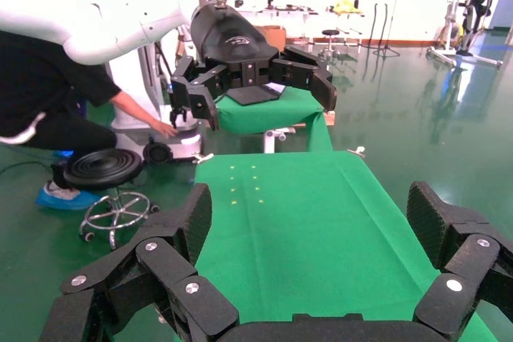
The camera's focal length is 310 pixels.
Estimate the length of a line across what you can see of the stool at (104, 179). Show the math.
True size ≈ 36.1 cm
Endpoints: (95, 152), (121, 228)
Size in pixels = √((121 − 95)² + (228 − 152)²) = 80 px
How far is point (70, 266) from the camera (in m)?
1.276
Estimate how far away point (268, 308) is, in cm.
58.7
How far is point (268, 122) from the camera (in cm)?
149.3
